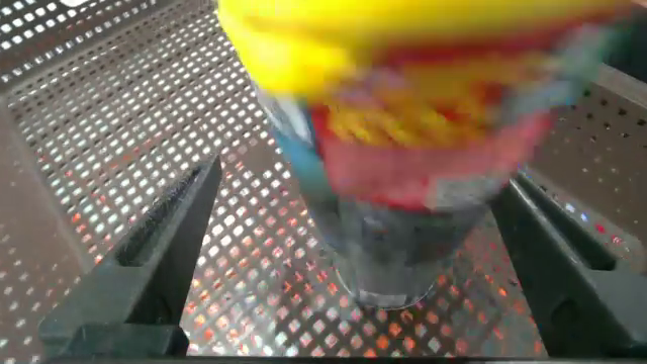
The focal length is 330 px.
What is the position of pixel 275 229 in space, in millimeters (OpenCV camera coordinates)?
(-38, 32, 244)

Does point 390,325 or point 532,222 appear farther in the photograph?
point 390,325

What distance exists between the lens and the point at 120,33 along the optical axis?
1.071ft

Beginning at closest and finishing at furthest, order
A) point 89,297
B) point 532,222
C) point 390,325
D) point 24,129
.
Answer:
1. point 89,297
2. point 532,222
3. point 390,325
4. point 24,129

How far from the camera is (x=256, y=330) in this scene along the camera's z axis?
0.220 meters

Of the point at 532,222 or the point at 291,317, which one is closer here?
the point at 532,222

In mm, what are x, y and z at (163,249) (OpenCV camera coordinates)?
(-41, 16, 81)

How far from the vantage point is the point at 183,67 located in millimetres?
307

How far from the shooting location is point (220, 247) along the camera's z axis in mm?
241

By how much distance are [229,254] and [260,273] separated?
0.088ft

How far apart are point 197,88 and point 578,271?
30.4cm

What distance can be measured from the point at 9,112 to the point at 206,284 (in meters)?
0.246

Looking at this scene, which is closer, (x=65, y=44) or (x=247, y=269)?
(x=247, y=269)

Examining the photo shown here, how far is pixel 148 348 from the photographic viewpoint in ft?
0.200

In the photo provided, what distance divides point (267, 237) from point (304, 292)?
4.8cm

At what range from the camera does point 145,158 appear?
0.271 metres

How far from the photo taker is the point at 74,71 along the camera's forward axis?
0.309 metres

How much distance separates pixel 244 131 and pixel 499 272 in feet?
0.714

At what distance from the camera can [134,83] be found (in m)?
0.302

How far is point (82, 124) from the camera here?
0.933ft

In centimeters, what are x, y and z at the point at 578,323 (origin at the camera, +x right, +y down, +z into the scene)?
(5.8, 3.2, 7.7)

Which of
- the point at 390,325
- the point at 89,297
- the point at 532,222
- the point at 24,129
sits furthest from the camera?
the point at 24,129

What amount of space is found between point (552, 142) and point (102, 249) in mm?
332
